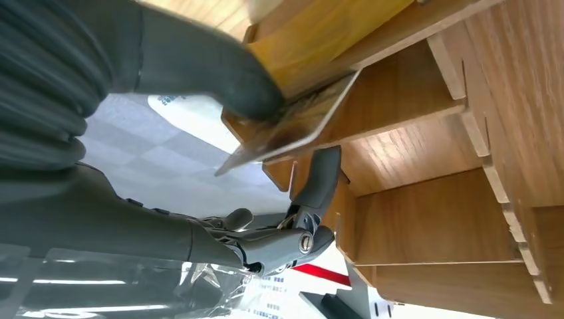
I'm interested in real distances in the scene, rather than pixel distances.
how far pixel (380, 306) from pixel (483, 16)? approx. 1.239 m
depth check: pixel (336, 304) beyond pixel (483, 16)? yep
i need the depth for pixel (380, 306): approx. 1.129 m
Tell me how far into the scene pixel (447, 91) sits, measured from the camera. approx. 0.096 m
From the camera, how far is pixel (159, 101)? approx. 0.210 m
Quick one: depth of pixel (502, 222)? approx. 0.140 m
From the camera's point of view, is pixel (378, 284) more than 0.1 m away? yep
